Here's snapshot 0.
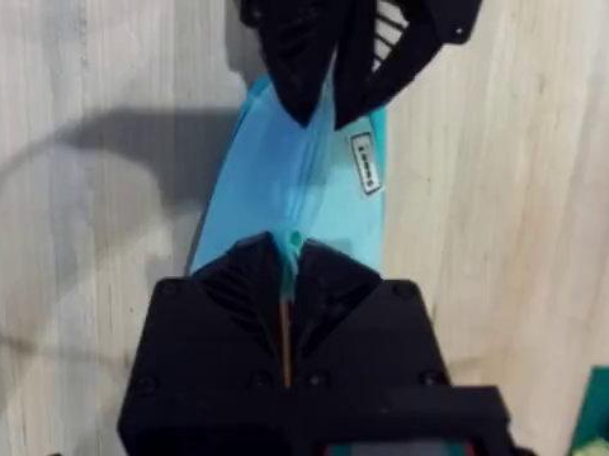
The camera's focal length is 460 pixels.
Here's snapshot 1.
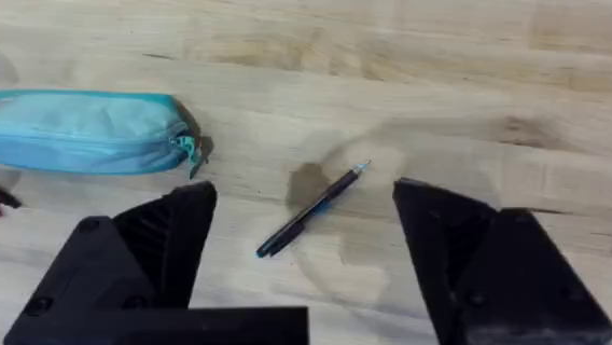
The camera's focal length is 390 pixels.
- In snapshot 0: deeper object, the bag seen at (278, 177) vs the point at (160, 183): The point at (160, 183)
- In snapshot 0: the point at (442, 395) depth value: 4.2 inches
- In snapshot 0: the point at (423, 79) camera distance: 11.5 inches
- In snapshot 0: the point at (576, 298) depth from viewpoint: 14.3 inches
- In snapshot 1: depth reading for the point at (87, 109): 14.0 inches
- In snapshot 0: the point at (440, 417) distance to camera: 4.1 inches
